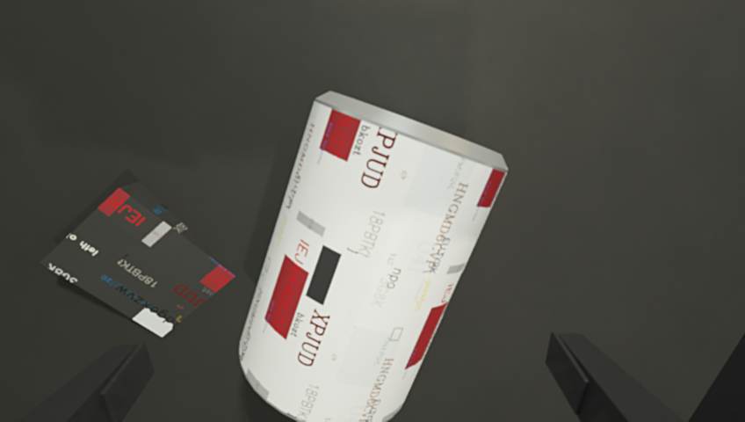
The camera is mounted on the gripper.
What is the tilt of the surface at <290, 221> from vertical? About 34°
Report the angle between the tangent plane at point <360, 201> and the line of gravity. About 75°
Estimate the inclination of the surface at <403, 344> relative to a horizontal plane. About 31°
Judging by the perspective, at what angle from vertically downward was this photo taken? About 15°
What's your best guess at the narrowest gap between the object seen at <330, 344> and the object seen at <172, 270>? About 3 cm
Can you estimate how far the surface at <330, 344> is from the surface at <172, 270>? About 11 cm
